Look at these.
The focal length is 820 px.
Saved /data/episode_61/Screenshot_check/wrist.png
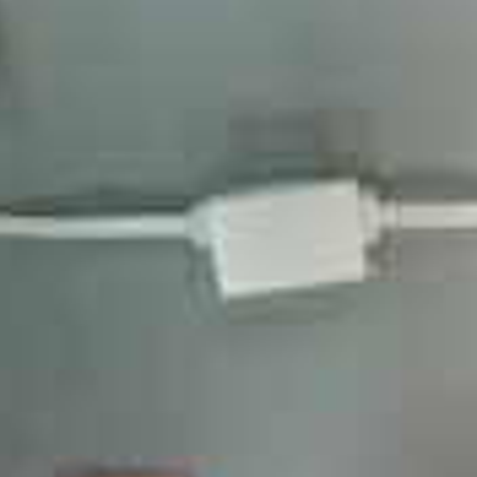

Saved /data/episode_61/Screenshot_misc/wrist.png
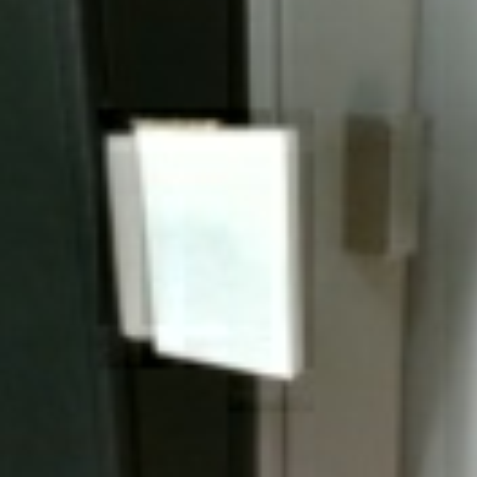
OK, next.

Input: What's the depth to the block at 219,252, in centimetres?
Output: 14.7
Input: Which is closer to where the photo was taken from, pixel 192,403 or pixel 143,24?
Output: pixel 143,24
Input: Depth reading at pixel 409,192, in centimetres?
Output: 20.8
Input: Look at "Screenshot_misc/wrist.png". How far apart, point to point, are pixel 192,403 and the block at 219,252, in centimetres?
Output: 5.3
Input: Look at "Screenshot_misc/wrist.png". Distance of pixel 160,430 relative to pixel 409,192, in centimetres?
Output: 8.6
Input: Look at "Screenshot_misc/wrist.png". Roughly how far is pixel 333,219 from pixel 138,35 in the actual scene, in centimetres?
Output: 7.5
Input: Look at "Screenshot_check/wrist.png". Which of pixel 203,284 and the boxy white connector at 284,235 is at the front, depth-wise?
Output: boxy white connector at 284,235
